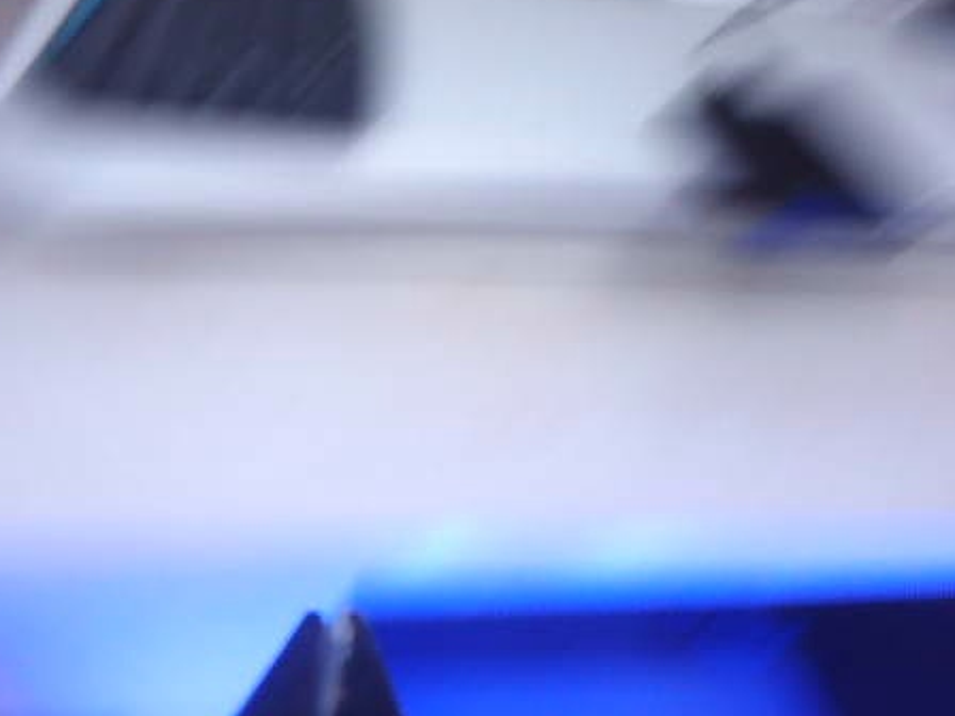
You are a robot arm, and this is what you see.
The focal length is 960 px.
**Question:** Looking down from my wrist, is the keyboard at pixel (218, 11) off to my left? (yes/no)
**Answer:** yes

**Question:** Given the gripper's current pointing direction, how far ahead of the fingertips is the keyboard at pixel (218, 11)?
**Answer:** approximately 0.410 meters

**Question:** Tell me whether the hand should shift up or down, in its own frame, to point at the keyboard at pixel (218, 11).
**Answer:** down

